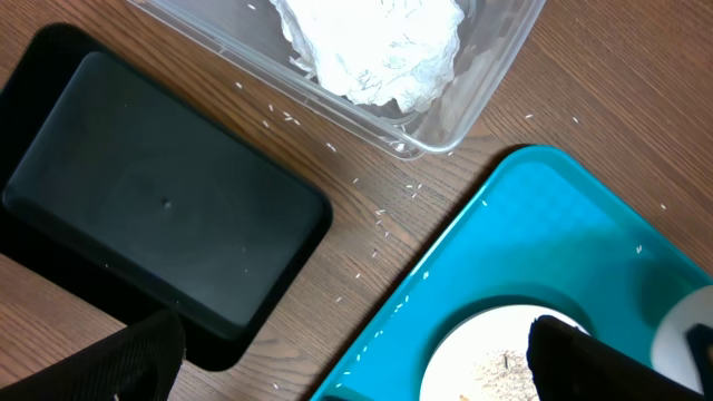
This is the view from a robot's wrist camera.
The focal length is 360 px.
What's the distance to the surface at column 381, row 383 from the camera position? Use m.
Somewhere near 0.360 m.

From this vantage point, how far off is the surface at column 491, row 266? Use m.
0.353 m or so.

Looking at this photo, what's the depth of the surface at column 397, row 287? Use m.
It's about 0.353 m away.

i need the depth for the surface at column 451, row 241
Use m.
The surface at column 451, row 241 sits about 0.348 m away.

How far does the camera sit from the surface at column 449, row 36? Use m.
0.314 m.

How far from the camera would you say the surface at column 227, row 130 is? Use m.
I'd say 0.326 m.

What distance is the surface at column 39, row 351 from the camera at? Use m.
About 0.339 m from the camera.

